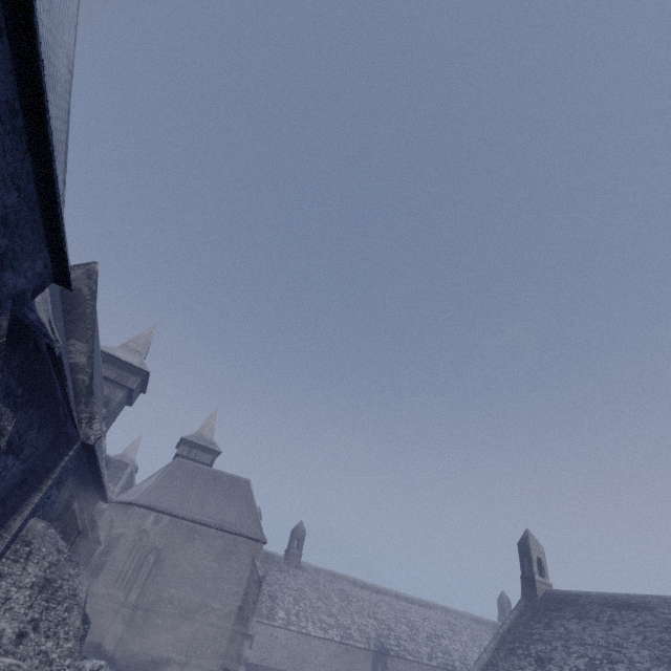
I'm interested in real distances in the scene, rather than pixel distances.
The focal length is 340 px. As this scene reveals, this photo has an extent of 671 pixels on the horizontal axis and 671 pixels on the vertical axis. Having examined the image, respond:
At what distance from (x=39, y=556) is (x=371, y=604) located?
43.2 meters

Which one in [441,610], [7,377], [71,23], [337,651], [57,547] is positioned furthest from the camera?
[441,610]

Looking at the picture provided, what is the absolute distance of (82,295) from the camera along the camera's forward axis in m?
13.7

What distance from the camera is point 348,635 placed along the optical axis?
3512 cm

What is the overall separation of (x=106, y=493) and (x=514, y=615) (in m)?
28.7

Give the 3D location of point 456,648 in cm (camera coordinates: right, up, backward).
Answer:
(1479, -3822, -4097)

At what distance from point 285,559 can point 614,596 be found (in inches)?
1269

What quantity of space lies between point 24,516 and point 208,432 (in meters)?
28.7

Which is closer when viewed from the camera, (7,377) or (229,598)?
(7,377)

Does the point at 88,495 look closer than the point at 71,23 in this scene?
No

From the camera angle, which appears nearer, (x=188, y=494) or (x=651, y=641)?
(x=651, y=641)

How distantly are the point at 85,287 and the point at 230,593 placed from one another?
22.2m

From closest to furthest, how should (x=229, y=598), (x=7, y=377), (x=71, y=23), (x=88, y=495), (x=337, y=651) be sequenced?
(x=71, y=23)
(x=7, y=377)
(x=88, y=495)
(x=229, y=598)
(x=337, y=651)

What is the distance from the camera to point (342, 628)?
35.6 meters

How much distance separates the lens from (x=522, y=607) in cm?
2470

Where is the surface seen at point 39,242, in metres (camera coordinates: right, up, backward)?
(-4.36, 1.37, -4.94)

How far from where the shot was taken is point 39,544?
388 inches

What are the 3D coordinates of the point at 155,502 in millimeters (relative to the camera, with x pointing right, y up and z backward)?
(-13449, -12508, -25094)

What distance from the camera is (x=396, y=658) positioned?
3575cm

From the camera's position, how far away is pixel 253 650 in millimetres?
30688

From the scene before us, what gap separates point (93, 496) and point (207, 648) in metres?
12.5

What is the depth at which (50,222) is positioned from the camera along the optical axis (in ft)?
15.9

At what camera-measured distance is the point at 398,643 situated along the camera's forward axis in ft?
123
